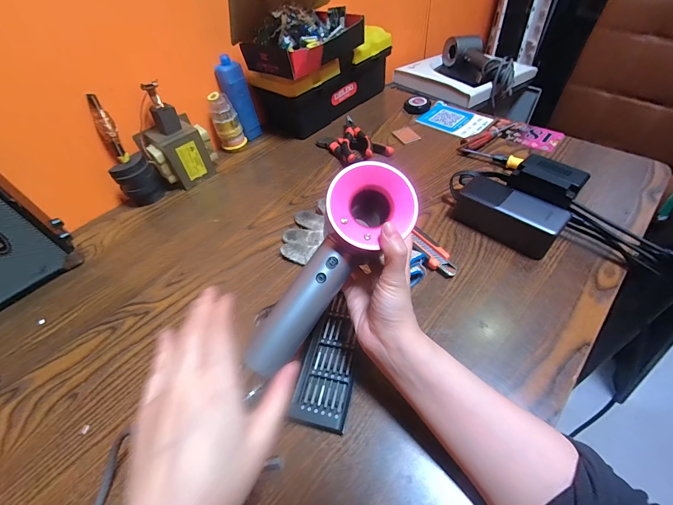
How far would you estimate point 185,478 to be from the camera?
0.158 meters

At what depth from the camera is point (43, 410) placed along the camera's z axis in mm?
346

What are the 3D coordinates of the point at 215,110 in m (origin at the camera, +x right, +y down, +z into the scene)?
(-0.229, -0.269, 0.579)

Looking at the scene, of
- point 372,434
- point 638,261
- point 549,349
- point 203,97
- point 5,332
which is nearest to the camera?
point 372,434

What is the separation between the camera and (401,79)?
907mm

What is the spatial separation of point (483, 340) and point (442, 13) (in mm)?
1436

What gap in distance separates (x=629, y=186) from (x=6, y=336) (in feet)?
2.993

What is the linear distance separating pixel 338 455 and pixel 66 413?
30.7cm

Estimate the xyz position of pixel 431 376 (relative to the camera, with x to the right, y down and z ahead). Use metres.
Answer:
(0.076, 0.100, 0.247)

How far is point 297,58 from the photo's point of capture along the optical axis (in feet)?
1.646

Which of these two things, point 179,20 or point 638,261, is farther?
point 179,20

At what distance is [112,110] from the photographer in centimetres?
50.0

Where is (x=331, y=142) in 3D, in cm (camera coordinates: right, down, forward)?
(-1.0, -22.2, 61.6)

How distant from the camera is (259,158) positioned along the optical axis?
0.623 metres

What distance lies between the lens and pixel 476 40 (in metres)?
0.885

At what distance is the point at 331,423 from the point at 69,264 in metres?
0.468

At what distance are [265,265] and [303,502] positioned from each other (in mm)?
275

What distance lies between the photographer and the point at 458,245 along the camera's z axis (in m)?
0.433

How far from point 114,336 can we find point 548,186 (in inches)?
23.26

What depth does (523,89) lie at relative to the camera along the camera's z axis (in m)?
1.021

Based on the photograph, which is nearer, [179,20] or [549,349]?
[549,349]

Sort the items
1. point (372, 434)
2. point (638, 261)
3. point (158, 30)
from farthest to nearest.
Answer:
1. point (158, 30)
2. point (638, 261)
3. point (372, 434)

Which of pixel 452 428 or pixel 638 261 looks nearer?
pixel 452 428
